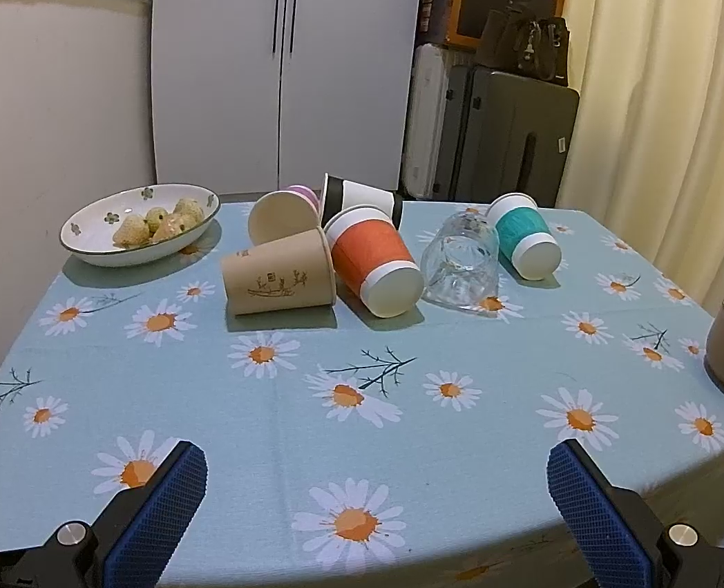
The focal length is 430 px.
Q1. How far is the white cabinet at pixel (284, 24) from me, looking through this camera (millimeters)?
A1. Somewhere near 1359 millimeters.

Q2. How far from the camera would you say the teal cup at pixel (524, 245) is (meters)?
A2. The camera is 0.439 meters from the teal cup at pixel (524, 245).

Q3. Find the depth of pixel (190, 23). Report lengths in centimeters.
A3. 127.2 centimeters.

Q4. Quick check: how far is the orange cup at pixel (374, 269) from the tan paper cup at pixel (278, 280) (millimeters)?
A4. Around 78 millimeters.

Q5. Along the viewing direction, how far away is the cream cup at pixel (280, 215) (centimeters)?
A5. About 42.9 centimeters from the camera.

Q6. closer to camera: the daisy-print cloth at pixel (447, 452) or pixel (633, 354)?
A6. Should be the daisy-print cloth at pixel (447, 452).

